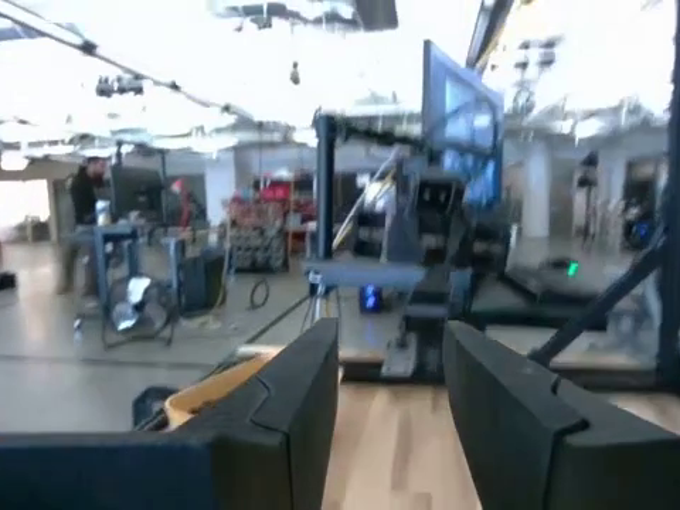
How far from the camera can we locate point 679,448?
0.038m

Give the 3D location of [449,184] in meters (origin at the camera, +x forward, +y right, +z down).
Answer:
(0.544, 0.131, -0.083)

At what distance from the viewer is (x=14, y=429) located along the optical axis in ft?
7.399

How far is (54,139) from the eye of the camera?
467.0cm

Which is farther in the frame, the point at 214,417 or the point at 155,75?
the point at 155,75

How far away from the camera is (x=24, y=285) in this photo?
4658 millimetres

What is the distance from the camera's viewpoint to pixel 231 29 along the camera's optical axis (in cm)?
380.4

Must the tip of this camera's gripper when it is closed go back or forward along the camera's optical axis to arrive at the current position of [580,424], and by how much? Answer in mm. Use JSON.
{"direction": "back", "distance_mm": 50}

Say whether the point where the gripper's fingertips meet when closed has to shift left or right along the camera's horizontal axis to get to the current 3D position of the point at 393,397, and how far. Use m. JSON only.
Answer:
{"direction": "right", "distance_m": 0.059}

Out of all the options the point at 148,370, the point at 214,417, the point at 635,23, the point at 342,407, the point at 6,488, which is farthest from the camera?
the point at 635,23

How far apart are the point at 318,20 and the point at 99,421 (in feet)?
10.504

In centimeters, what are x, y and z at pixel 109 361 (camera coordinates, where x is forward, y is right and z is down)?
(306.2, -153.3, 71.4)

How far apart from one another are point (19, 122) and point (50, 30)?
142.9cm

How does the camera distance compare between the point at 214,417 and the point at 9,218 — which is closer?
the point at 214,417

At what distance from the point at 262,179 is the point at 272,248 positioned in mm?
715

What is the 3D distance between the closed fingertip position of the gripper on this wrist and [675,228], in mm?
623

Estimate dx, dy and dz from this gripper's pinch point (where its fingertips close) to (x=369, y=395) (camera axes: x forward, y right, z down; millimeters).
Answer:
(514, 27, 172)

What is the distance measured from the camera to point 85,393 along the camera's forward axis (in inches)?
103.26

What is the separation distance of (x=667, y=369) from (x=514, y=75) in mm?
3764

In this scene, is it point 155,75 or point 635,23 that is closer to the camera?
point 635,23

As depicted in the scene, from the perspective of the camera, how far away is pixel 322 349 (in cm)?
8.7

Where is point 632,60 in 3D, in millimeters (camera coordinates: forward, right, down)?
(3608, 2347, -1561)

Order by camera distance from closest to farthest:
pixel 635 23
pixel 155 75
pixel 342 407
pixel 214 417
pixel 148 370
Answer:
1. pixel 214 417
2. pixel 342 407
3. pixel 148 370
4. pixel 635 23
5. pixel 155 75

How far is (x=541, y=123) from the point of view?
12.682 ft

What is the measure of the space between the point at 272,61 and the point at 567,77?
258.0cm

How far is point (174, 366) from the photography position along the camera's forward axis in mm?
2975

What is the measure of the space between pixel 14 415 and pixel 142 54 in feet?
10.229
